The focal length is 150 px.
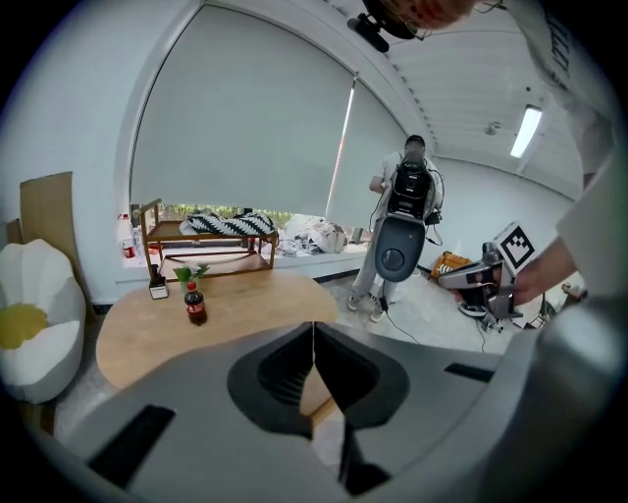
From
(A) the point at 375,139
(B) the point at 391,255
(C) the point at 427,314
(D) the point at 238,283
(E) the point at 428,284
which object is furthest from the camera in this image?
(E) the point at 428,284

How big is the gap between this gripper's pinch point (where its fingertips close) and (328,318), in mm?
538

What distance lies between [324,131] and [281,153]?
52.1cm

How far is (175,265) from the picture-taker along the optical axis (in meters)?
0.684

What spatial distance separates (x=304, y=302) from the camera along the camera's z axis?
0.670 metres

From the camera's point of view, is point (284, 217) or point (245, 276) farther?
point (284, 217)

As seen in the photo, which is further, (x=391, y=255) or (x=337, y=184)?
(x=337, y=184)

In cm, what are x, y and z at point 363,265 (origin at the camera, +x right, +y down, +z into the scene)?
(45.2, 12.4, 125.5)

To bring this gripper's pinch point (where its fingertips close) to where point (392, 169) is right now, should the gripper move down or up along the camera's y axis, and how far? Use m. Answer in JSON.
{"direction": "up", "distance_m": 0.667}

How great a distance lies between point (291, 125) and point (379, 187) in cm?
88.2

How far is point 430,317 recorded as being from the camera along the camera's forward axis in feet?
4.496

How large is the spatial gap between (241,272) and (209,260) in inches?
10.82

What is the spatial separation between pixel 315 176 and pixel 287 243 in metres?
0.697

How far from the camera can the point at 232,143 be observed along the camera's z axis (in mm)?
834

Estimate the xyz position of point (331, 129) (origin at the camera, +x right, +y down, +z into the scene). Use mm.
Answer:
(188, -1205, 1206)

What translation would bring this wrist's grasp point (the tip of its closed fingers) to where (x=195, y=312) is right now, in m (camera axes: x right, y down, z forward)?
(-0.372, 0.139, 0.264)

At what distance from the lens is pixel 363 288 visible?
1.309 meters

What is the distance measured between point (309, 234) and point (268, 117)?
3.643ft

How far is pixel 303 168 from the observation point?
4.048 feet

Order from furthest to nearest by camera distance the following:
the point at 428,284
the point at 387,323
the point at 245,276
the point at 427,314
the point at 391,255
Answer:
the point at 428,284 > the point at 427,314 > the point at 387,323 > the point at 391,255 > the point at 245,276

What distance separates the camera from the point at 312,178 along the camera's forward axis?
1.326 metres

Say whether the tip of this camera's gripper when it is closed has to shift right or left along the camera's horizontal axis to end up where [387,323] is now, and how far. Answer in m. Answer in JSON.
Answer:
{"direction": "right", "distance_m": 0.710}

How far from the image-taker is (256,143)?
927 mm

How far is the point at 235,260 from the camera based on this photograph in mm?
914

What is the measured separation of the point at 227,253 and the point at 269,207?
1.696ft

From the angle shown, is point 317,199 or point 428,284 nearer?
point 317,199

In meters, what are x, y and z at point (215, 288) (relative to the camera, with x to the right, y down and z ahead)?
(-0.447, 0.170, 0.605)
